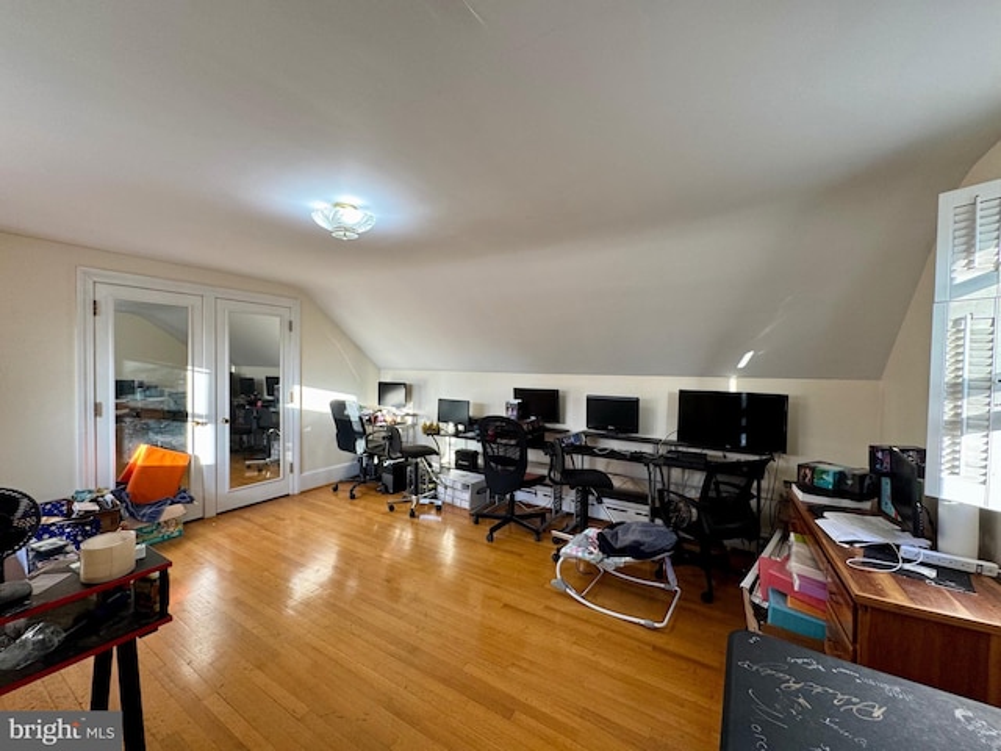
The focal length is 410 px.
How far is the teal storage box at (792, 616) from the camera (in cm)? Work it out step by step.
Opposite edges: (767, 605), (825, 628)
Real size: about 28.5 cm
Size in pixels = sqrt((825 - 767)^2 + (628 - 605)^2) = 62 px
Depth = focal length * real size / size in pixels = 410 * 28.5 / 62 = 188.5 cm
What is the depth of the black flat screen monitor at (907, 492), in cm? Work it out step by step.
Opposite edges: (908, 449), (913, 535)
Real size: about 37.3 cm
Size in pixels = sqrt((913 - 908)^2 + (535 - 449)^2) = 86 px
Depth = focal length * real size / size in pixels = 410 * 37.3 / 86 = 177.8 cm
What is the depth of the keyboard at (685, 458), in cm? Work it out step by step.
Opposite edges: (663, 456), (707, 461)
Real size: about 36.9 cm
Size in pixels = sqrt((707 - 663)^2 + (461 - 456)^2) = 44 px
Depth = focal length * real size / size in pixels = 410 * 36.9 / 44 = 343.8 cm
